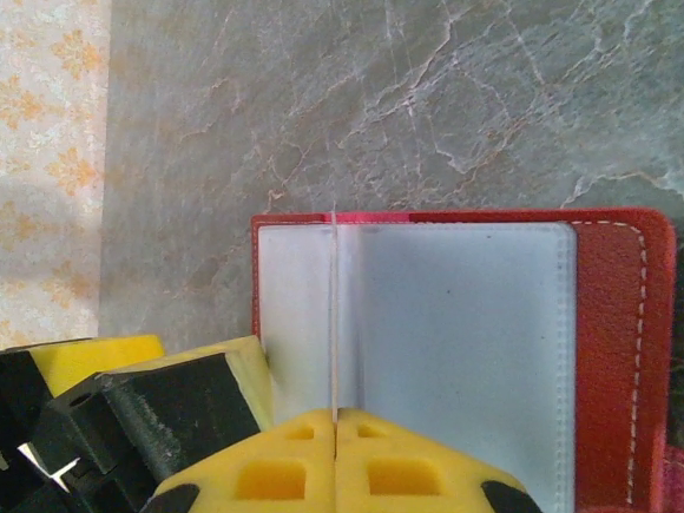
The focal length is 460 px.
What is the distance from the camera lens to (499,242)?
0.10 meters

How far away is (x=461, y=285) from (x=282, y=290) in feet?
0.26

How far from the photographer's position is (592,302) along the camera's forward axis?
0.288ft

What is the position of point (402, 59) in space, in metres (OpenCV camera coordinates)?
(0.018, -0.059, 0.138)

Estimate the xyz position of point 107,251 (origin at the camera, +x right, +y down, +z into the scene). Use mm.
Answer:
(-269, -5, 524)

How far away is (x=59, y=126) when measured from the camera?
0.56 m

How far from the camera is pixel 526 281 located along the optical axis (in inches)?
3.77

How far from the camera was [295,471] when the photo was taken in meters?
0.07

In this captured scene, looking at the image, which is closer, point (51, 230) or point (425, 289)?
point (425, 289)

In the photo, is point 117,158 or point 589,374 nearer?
point 589,374

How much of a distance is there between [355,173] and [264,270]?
0.05 m

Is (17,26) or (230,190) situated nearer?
(230,190)

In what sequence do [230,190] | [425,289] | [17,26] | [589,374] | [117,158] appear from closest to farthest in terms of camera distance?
[589,374] → [425,289] → [230,190] → [117,158] → [17,26]

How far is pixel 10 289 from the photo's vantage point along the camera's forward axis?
1.771ft

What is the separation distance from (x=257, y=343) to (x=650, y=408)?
0.426ft

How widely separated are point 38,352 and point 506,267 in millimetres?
215

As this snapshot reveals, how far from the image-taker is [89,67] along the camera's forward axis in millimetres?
567

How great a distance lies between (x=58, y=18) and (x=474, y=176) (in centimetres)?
62.9

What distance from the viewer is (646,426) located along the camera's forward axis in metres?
0.08

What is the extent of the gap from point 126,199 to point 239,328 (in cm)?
28.8

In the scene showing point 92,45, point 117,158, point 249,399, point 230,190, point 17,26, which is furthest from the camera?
point 92,45

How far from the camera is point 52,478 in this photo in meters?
0.13

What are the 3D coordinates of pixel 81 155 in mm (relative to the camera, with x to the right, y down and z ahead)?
(-326, -127, 572)
